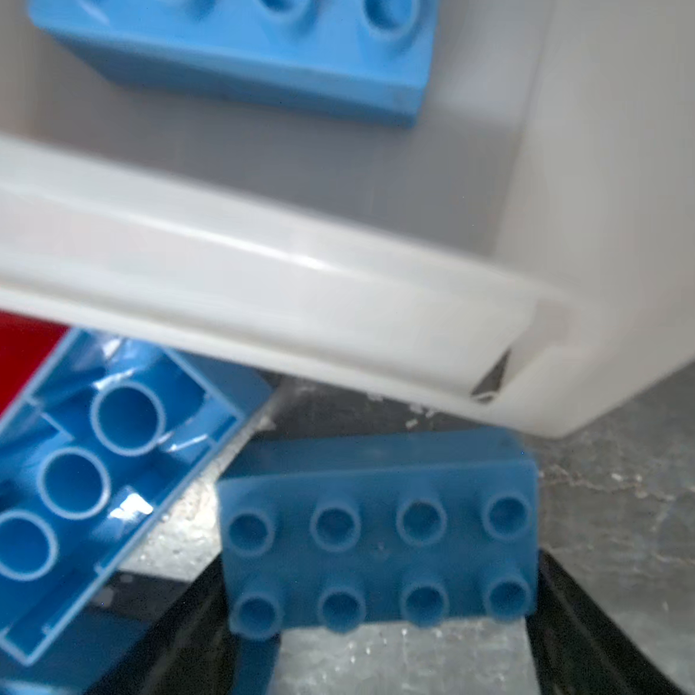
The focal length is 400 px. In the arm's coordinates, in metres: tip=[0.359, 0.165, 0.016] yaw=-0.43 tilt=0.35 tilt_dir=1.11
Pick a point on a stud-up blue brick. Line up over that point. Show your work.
Stud-up blue brick: at (378, 530)
Going straight down, the gripper lands at: (385, 567)
Error right in the image ≈ -0.002 m
Error up in the image ≈ 0.018 m
Image right, in the arm's axes = (cos(yaw), sin(yaw)) = (cos(-0.43), sin(-0.43)) = (0.909, -0.417)
Image up, in the arm's axes = (-sin(yaw), cos(yaw)) = (0.417, 0.909)
Move = error right · image right + error up · image up = -0.002 · (0.909, -0.417) + 0.018 · (0.417, 0.909) = (0.006, 0.017) m
Goal = tip + move = (0.359, 0.165) + (0.006, 0.017) = (0.365, 0.182) m
Distance to move = √(0.006² + 0.017²) = 0.018 m
Lined up already (within 0.02 m)? 0.018 < 0.02, so yes
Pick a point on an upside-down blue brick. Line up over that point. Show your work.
Upside-down blue brick: at (65, 496)
Going straight down, the gripper lands at: (385, 567)
Error right in the image ≈ -0.060 m
Error up in the image ≈ 0.025 m
Image right, in the arm's axes = (cos(yaw), sin(yaw)) = (cos(-0.43), sin(-0.43)) = (0.909, -0.417)
Image up, in the arm's axes = (-sin(yaw), cos(yaw)) = (0.417, 0.909)
Move = error right · image right + error up · image up = -0.060 · (0.909, -0.417) + 0.025 · (0.417, 0.909) = (-0.044, 0.048) m
Goal = tip + move = (0.359, 0.165) + (-0.044, 0.048) = (0.315, 0.213) m
Distance to move = √((-0.044)² + 0.048²) = 0.065 m
Lined up already (within 0.02 m)? 0.065 ≥ 0.02, so no
